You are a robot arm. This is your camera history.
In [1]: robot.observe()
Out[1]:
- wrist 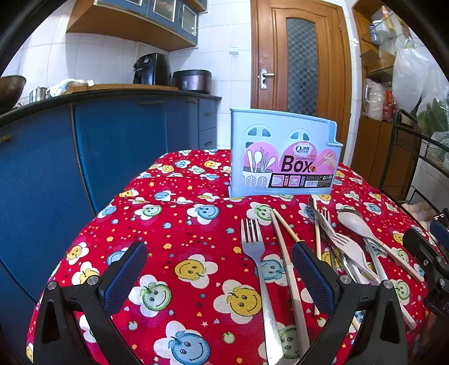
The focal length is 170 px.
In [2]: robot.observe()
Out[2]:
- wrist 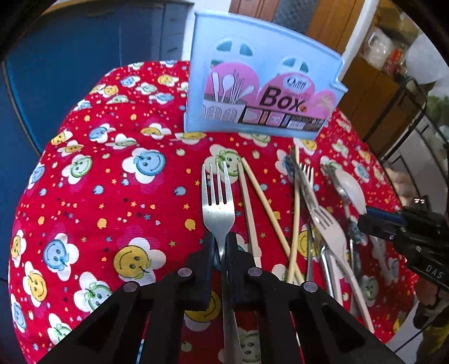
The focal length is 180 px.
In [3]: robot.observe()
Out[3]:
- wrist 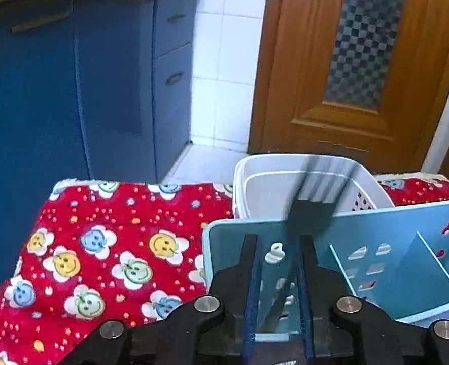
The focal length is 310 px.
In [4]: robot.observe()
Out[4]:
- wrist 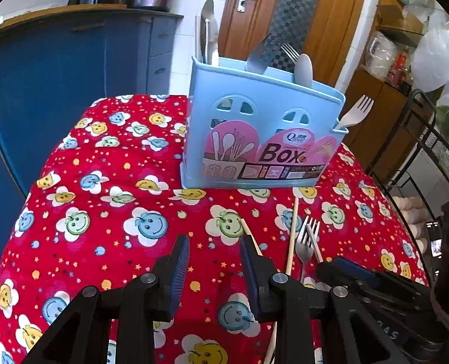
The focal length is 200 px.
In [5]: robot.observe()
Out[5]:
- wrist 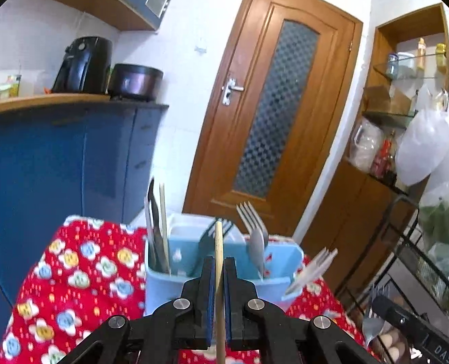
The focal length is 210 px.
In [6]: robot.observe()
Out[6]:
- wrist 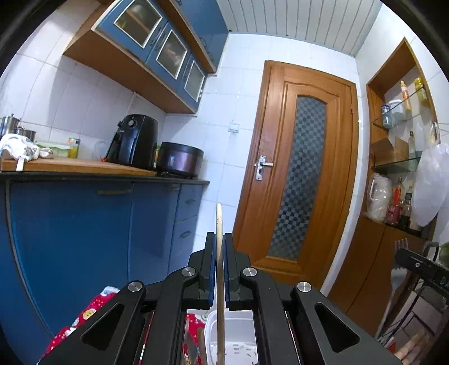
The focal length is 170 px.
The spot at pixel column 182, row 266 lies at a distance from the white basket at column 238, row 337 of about 44 in.
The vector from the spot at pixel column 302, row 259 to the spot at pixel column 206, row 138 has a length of 48 in.
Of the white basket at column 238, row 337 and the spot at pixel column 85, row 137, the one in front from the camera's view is the white basket at column 238, row 337.
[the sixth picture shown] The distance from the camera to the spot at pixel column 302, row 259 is 46 in.
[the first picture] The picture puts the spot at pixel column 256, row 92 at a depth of 48 in.
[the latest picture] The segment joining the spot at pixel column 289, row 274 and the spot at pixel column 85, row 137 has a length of 66 in.
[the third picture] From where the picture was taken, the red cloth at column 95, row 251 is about 12 in away.
